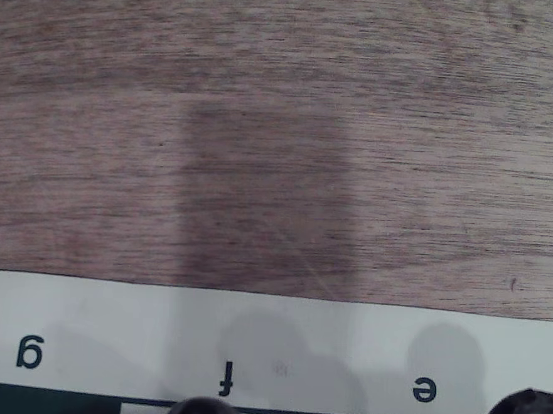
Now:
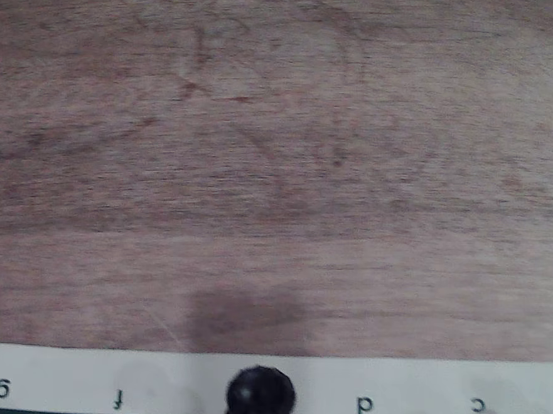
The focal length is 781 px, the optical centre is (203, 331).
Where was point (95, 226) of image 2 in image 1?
[179, 84]
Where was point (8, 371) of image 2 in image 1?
[40, 321]
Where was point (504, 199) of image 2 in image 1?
out of view
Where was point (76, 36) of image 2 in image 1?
out of view
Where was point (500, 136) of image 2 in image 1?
out of view
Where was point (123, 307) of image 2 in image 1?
[228, 215]
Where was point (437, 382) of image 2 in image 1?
out of view
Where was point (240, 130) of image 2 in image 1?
out of view
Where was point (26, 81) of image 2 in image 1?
out of view
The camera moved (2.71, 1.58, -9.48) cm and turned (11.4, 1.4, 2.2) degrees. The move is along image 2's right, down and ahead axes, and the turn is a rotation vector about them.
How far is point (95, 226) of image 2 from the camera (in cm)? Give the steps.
In image 1: (179, 84)
Lens distortion: too large to triangulate
Depth ≈ 27.1 cm
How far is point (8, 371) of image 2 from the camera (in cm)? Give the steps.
In image 1: (40, 321)
Lens distortion: too large to triangulate
Depth ≈ 24.0 cm
